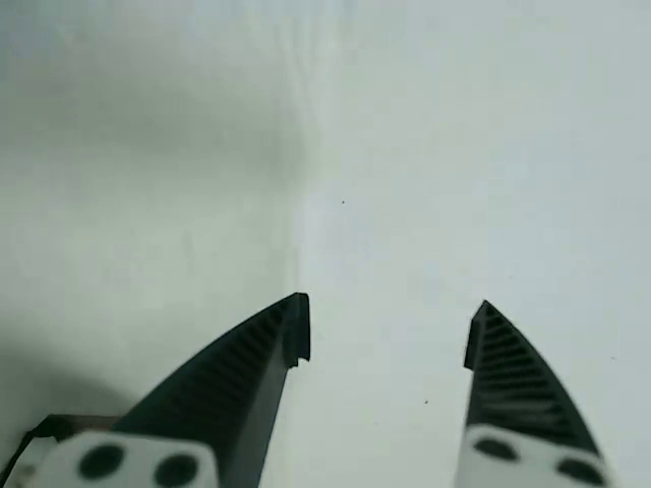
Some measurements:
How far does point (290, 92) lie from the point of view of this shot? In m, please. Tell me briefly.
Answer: Point (290, 92) is at a depth of 0.179 m.
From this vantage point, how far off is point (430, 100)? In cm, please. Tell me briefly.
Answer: Looking through the camera, point (430, 100) is about 18.4 cm away.
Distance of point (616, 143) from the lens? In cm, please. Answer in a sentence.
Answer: Seen from the camera, point (616, 143) lies at a depth of 19.5 cm.
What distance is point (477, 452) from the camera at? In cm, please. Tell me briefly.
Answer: The z-distance from the camera to point (477, 452) is 7.4 cm.
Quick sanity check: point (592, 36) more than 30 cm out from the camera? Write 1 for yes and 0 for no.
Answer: 0
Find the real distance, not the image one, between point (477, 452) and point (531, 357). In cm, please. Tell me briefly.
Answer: The straight-line distance between point (477, 452) and point (531, 357) is 3.6 cm.
